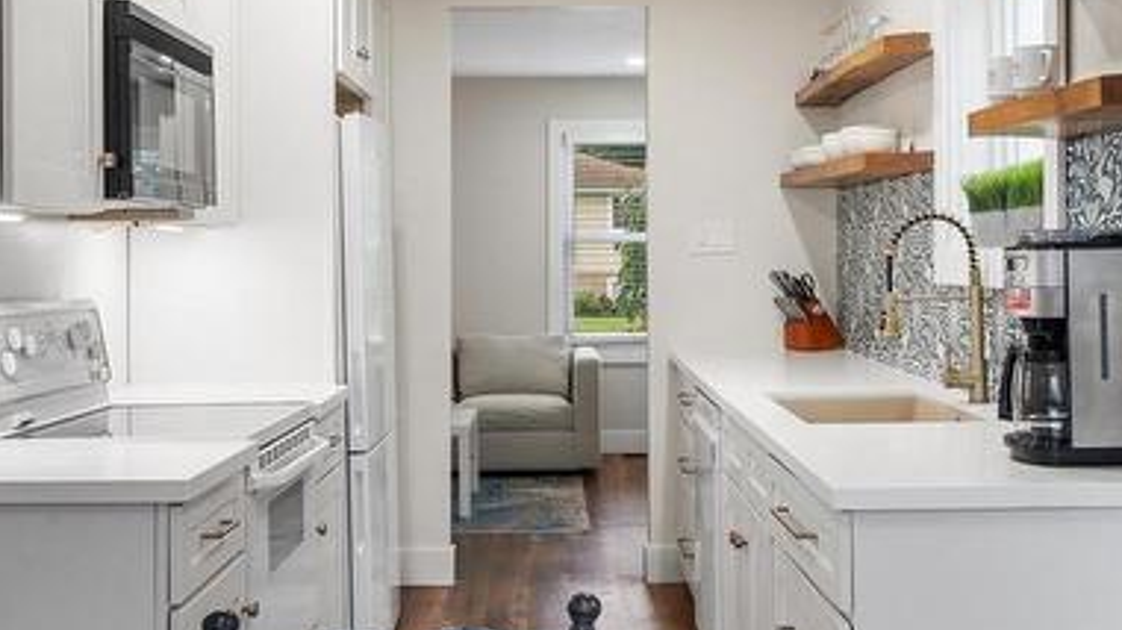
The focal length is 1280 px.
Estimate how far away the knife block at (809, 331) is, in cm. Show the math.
Opposite edges: (782, 332), (841, 332)
Actual span ≈ 21.9 cm
Span in the image = 841 − 782 = 59 px
Depth = focal length × actual span / span in the image = 1280 × 21.9 / 59 = 475.1 cm
